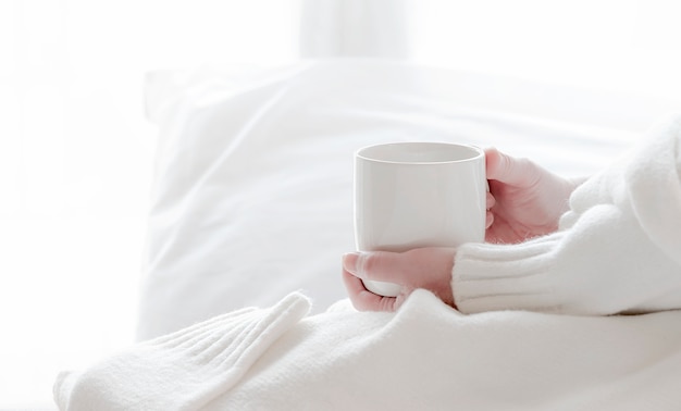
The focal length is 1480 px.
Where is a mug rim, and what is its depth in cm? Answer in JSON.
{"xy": [442, 144], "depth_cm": 104.9}
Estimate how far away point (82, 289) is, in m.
2.150
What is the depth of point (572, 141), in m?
1.658
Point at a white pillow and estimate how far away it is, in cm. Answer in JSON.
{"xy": [299, 169], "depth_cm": 156.0}
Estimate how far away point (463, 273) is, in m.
0.989
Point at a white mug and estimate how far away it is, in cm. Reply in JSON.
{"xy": [418, 198], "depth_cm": 98.7}
